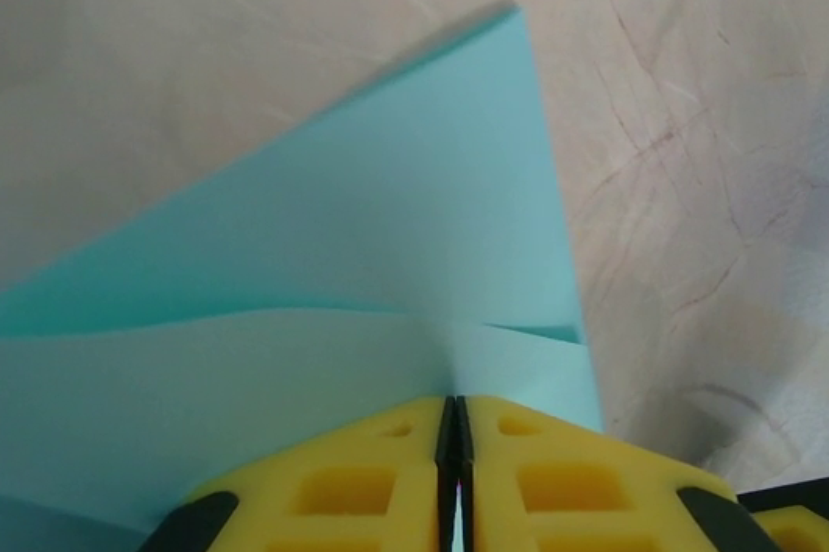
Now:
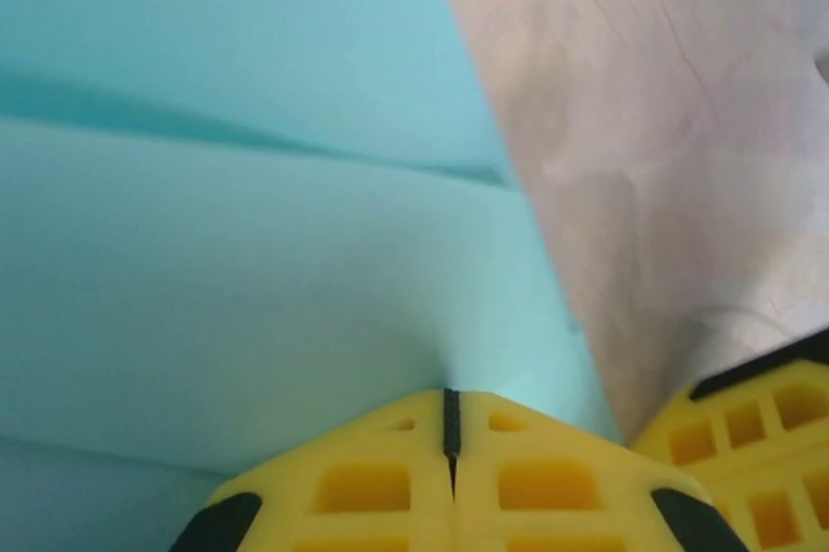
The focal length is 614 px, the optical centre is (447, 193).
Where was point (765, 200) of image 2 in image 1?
[778, 332]
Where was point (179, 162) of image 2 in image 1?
[355, 334]
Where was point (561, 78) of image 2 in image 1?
[634, 246]
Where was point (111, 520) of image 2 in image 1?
out of view
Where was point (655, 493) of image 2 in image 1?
on the gripper
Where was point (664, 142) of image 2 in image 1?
[704, 290]
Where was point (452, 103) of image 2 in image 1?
[551, 274]
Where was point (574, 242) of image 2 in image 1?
[618, 378]
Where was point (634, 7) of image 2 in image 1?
[701, 182]
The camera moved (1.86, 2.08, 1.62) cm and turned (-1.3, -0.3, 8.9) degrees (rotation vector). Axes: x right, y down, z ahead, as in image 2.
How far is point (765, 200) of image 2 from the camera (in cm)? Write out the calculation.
Same point in image 1: (778, 332)
Lens distortion: small
Without the rotation = (778, 332) rotated by (1.3, 0.3, -8.9) degrees = (797, 265)
Parallax in y = 265 − 200 = 65 px
Pixels from centre = 265 − 193 = 72 px
Depth = (focal length × move down − pixels from centre × move ahead) ÷ parallax = (614 × 2.08 − 72 × 1.62) ÷ 65 = (1277.12 − 116.64) ÷ 65 = 1160.48 ÷ 65 = 17.9 cm
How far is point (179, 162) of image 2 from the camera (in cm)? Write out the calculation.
Same point in image 1: (355, 334)
Lens distortion: small
Without the rotation = (355, 334) rotated by (1.3, 0.3, -8.9) degrees = (380, 332)
Parallax in x = 380 − 179 = 201 px
Pixels from centre = 380 − 447 = -67 px
Depth = (focal length × move right − pixels from centre × move ahead) ÷ parallax = (614 × 1.86 − (-67) × 1.62) ÷ 201 = (1142.04 − (-108.54)) ÷ 201 = 1250.58 ÷ 201 = 6.2 cm
